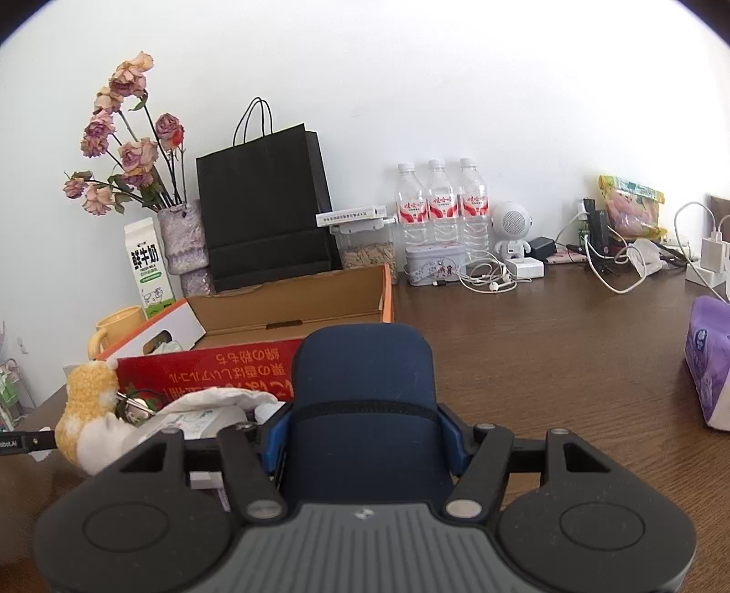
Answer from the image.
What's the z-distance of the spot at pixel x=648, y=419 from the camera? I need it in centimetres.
Looks like 18.7 cm.
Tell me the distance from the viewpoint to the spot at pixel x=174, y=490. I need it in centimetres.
The camera is 5.5 cm from the spot at pixel x=174, y=490.
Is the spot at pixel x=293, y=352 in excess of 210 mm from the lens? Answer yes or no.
yes
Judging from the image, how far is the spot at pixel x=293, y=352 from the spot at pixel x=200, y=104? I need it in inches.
Roughly 28.7 in in a straight line.
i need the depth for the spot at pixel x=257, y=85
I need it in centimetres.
It's roughly 58.5 cm from the lens.
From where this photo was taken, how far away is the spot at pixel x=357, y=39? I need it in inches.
The camera is 20.9 in from the spot at pixel x=357, y=39.
